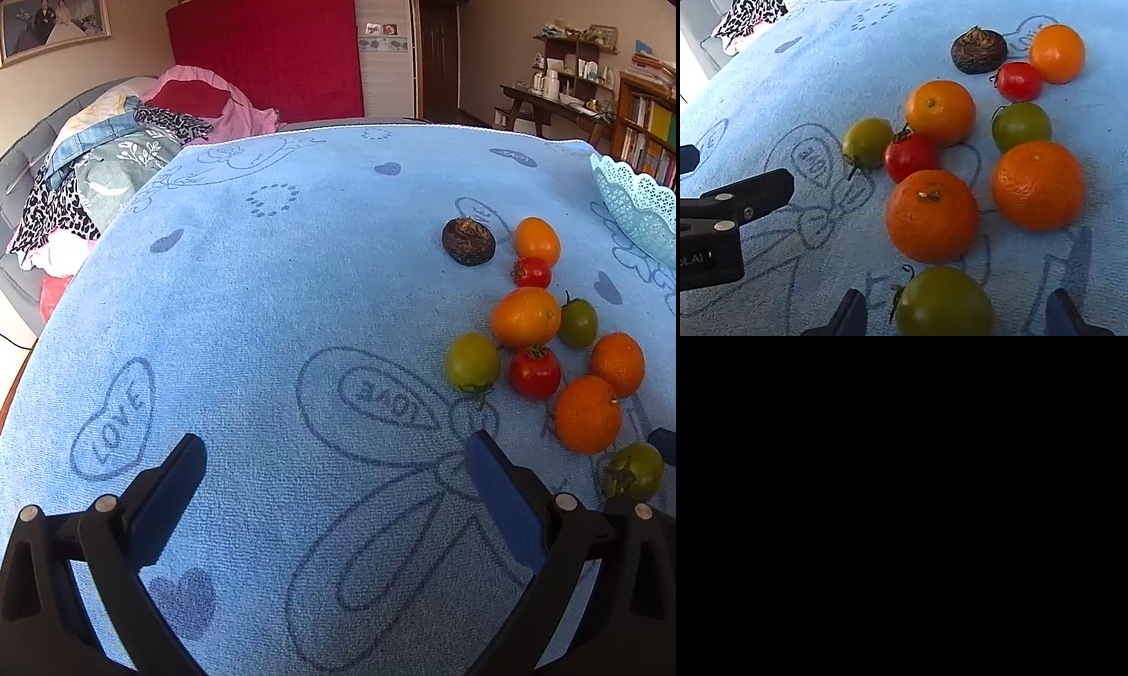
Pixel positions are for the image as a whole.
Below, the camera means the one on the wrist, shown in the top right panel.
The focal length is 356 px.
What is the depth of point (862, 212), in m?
0.18
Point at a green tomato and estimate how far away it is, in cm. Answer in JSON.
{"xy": [943, 312], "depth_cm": 11.0}
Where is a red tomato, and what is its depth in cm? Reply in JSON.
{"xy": [910, 156], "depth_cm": 16.4}
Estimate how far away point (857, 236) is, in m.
0.17
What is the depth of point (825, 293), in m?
0.16
